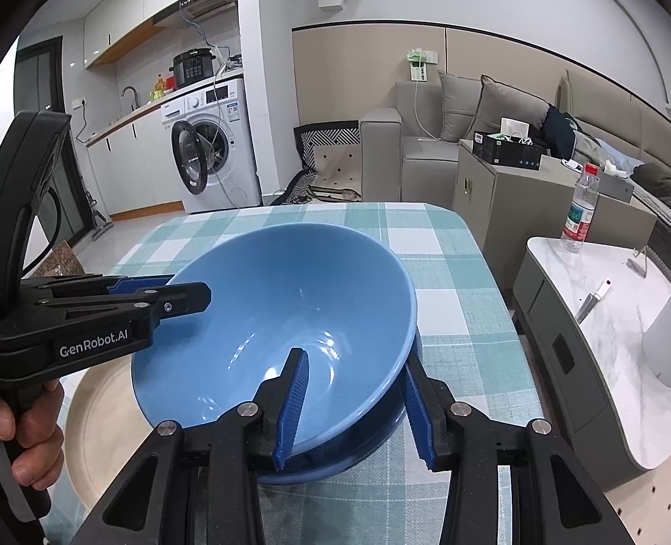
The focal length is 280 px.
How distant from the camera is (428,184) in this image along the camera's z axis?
1.209m

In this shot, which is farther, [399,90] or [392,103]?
[392,103]

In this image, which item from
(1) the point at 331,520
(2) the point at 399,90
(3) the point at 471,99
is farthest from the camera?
(2) the point at 399,90

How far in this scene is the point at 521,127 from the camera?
70.3 cm

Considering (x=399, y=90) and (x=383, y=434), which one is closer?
(x=383, y=434)

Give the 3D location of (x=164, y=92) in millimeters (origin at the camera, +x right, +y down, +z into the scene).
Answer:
(-1294, -1355, 1451)

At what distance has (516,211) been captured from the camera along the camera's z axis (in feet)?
2.000

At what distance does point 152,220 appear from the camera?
187.4cm

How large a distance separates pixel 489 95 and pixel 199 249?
1.415m

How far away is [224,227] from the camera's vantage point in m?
0.515

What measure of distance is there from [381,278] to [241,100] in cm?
160.0

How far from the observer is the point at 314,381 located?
185 millimetres

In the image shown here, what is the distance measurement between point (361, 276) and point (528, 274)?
0.563 m

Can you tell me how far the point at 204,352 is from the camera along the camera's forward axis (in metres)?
0.179

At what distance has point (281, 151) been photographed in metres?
1.612

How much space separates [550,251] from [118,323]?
736 mm

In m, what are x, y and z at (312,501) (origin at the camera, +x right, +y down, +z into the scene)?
(-0.020, 0.166, 0.152)

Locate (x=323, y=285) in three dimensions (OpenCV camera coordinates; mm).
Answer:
(-9, 10, 205)

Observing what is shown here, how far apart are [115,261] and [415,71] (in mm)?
2345

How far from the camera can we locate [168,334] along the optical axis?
0.528 feet

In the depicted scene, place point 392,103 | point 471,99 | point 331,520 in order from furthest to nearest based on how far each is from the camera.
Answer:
point 392,103 > point 471,99 > point 331,520

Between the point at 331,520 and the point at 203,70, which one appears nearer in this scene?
the point at 331,520

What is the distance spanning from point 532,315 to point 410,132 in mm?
1496
